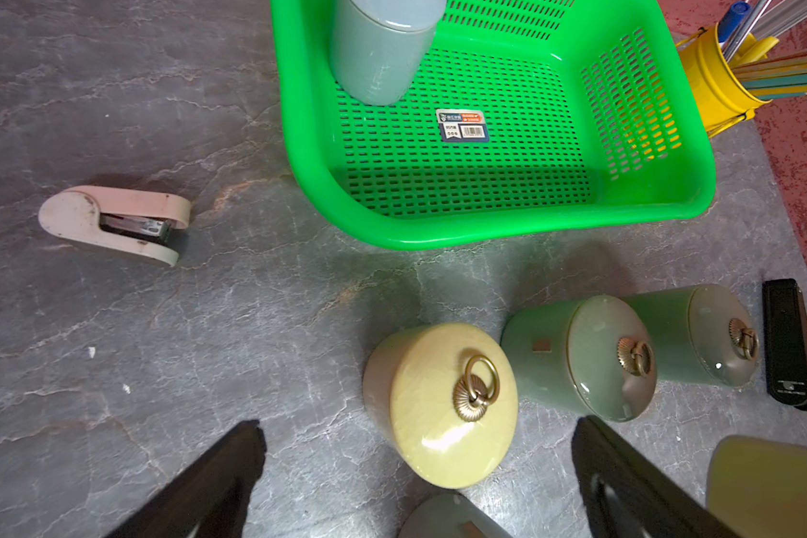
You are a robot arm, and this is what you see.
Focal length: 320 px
If this photo is mirrored horizontally, which side of the label at 461,123 will the stapler at 122,221 be on, left or right?
right
Sweeping across the image from its right edge, which of the label at 461,123 or the stapler at 122,221 would the gripper draw level with first?
the label
If you slide a sheet of paper up over the printed photo from its bottom edge, which of the stapler at 122,221 or the label at 461,123 gets hidden first?
the stapler
Would a depth camera at this viewpoint give the stapler at 122,221 a lesser depth reading than the label at 461,123?
yes
